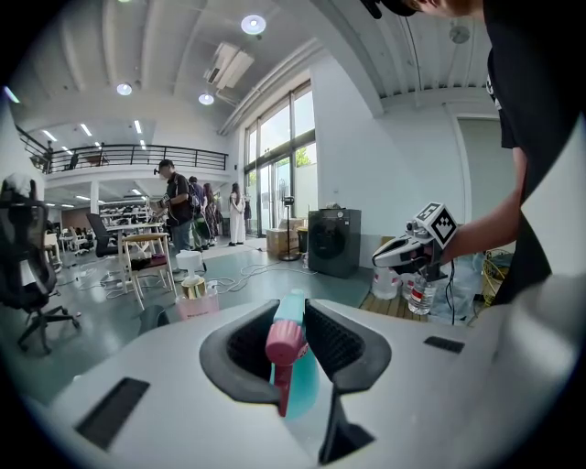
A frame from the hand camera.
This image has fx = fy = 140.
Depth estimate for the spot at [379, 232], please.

Close to 200 cm.

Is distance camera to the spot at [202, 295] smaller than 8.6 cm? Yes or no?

no

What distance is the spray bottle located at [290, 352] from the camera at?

7 cm.

